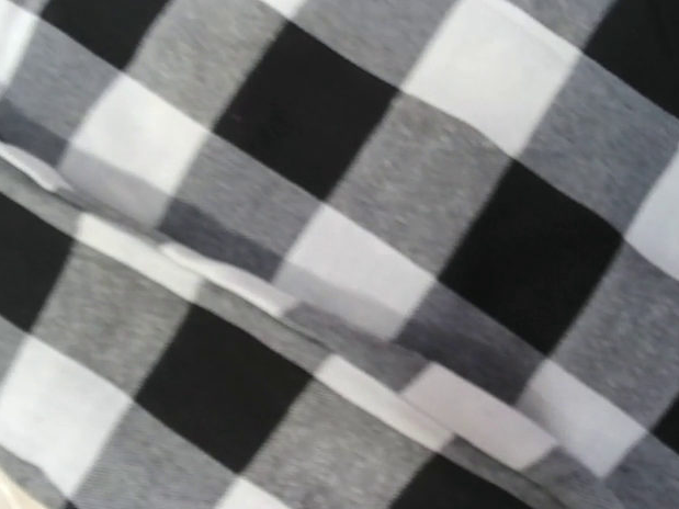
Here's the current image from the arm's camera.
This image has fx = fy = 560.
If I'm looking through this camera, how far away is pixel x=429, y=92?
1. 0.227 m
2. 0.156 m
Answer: 2
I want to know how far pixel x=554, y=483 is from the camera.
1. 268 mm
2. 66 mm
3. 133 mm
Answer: 3
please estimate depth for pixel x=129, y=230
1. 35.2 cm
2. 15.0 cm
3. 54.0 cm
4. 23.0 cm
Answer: 2
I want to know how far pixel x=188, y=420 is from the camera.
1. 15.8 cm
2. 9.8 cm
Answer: 1
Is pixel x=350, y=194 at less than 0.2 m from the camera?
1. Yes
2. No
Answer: 1
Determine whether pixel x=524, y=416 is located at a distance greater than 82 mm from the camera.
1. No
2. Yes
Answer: 2
